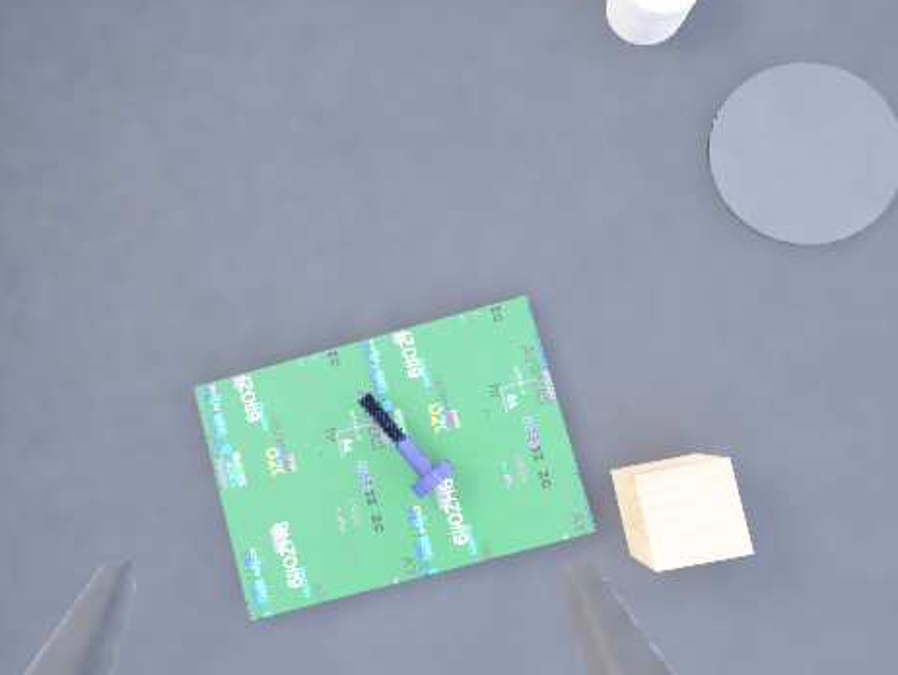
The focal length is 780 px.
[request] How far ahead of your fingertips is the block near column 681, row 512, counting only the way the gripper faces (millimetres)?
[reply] Approx. 191 mm.
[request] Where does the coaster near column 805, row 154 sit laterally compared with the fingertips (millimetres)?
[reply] 247 mm to the right.
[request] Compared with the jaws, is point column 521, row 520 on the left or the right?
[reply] Right.
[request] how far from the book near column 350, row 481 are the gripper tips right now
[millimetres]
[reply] Approx. 301 mm.
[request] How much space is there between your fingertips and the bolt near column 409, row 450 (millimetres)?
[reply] Approx. 283 mm.
